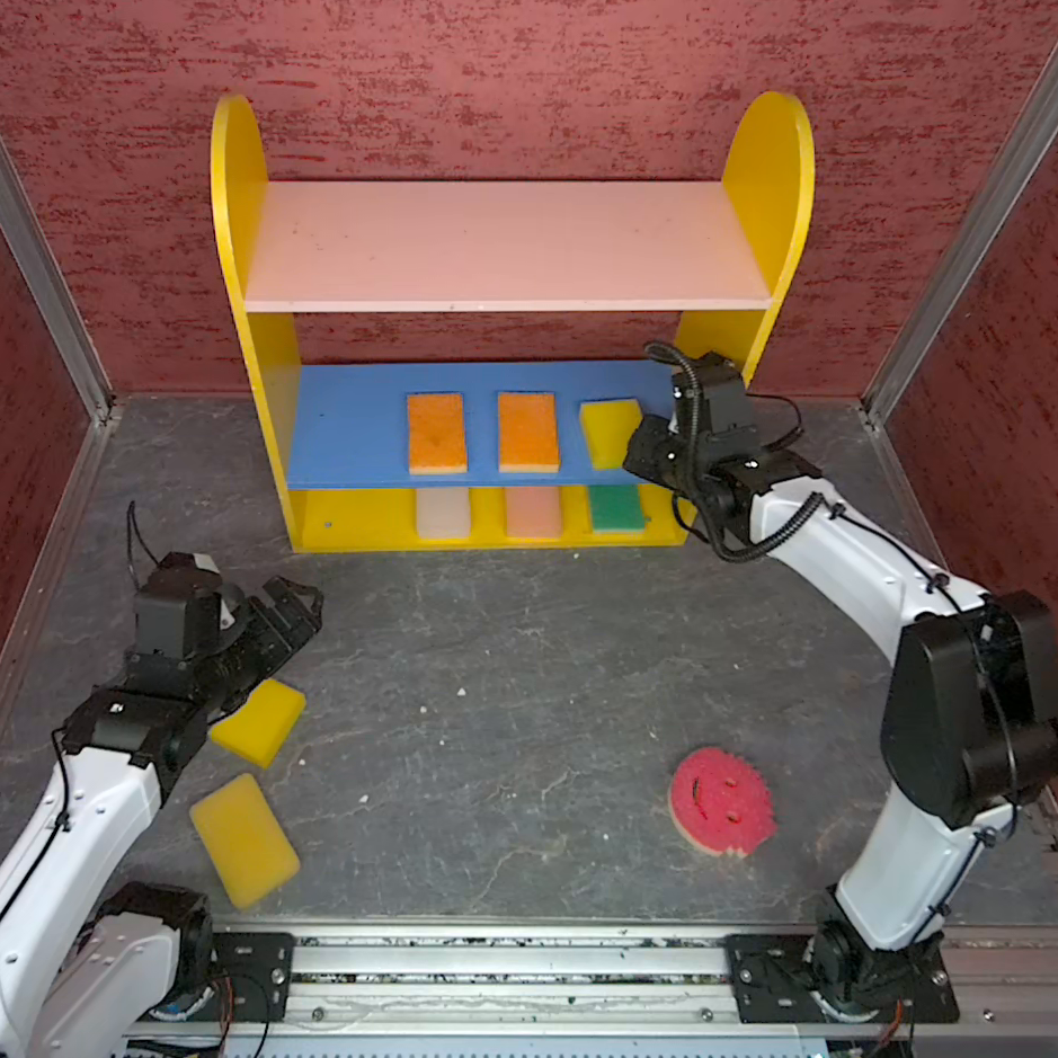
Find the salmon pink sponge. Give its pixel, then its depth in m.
(534, 509), 1.070 m
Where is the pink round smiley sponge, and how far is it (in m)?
(719, 801), 0.829 m
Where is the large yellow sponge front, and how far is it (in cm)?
(251, 850), 81.0 cm
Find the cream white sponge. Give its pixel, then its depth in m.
(444, 509), 1.060 m
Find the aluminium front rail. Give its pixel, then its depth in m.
(595, 983), 0.762 m
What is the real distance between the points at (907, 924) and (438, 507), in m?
0.65
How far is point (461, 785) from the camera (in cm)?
87.1
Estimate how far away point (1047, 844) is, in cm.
86.5
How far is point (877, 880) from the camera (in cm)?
62.3
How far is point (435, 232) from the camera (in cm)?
82.2
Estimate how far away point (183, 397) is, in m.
1.25
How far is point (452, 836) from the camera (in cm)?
83.6
